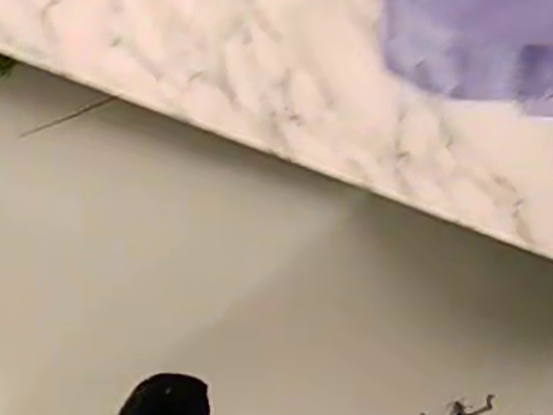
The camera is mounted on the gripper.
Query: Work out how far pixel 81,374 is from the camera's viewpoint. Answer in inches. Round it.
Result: 19
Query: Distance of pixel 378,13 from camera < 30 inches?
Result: yes
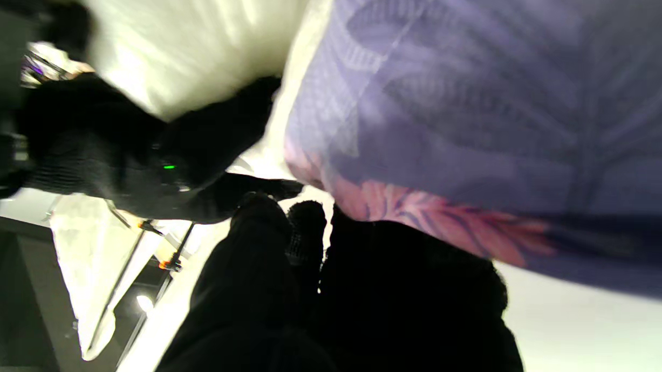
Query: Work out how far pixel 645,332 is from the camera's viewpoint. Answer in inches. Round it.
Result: 12
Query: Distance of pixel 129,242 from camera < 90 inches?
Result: yes
